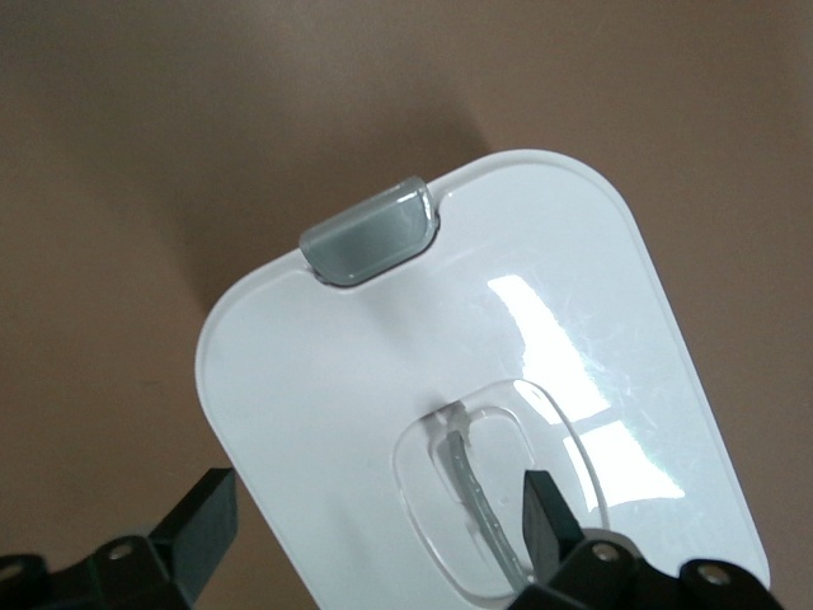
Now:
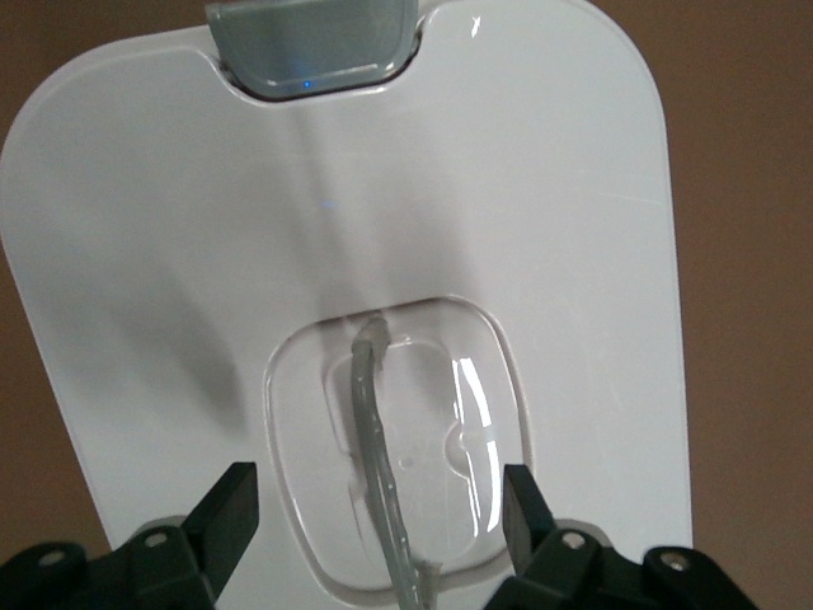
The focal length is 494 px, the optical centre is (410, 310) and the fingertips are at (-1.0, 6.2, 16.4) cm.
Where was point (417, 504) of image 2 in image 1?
[519, 529]
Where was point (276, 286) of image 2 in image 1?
[384, 403]
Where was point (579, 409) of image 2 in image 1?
[624, 436]
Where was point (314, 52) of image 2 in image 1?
[373, 250]
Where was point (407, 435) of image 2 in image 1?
[499, 481]
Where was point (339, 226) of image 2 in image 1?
[417, 354]
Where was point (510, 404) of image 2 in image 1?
[570, 443]
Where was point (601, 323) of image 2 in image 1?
[622, 369]
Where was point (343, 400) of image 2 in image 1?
[448, 467]
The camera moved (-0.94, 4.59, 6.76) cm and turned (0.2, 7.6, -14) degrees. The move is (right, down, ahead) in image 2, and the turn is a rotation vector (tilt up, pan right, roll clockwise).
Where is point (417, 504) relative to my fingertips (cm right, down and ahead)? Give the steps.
Same point in image 1: (519, 529)
Lens distortion: small
Corrected for the turn = (519, 529) rotated by (-0.2, -7.6, 14) degrees = (397, 540)
Disparity in y = 540 − 504 = 36 px
Pixels from centre = 540 − 310 = 230 px
Depth = (focal length × move down − pixels from centre × move ahead) ÷ disparity = (494 × 4.59 − 230 × 6.76) ÷ 36 = (2267.46 − 1554.8) ÷ 36 = 712.66 ÷ 36 = 19.8 cm
Right of the camera = (x − centre x) × depth ÷ focal length = (417 − 410) × 19.8 ÷ 494 = 0.3 cm
Down from the camera = (y − centre y) × depth ÷ focal length = (504 − 310) × 19.8 ÷ 494 = 7.8 cm
From the fingertips = (right, down, depth) − fingertips = (0.3, 7.8, 19.8) − (-1.0, 6.2, 16.4) = (1.3, 1.6, 3.4) cm
Would the fingertips close on that exact spot? no
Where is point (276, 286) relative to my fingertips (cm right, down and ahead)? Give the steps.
Same point in image 1: (384, 403)
Lens distortion: small
Corrected for the turn = (384, 403) rotated by (-0.2, -7.6, 14) degrees = (295, 389)
Disparity in y = 389 − 286 = 103 px
Pixels from centre = 389 − 310 = 79 px
Depth = (focal length × move down − pixels from centre × move ahead) ÷ disparity = (494 × 4.59 − 79 × 6.76) ÷ 103 = (2267.46 − 534.04) ÷ 103 = 1733.42 ÷ 103 = 16.8 cm
Right of the camera = (x − centre x) × depth ÷ focal length = (276 − 410) × 16.8 ÷ 494 = -4.6 cm
Down from the camera = (y − centre y) × depth ÷ focal length = (286 − 310) × 16.8 ÷ 494 = -0.8 cm
From the fingertips = (right, down, depth) − fingertips = (-4.6, -0.8, 16.8) − (-1.0, 6.2, 16.4) = (-3.6, -7.0, 0.4) cm
Would the fingertips close on that exact spot? no
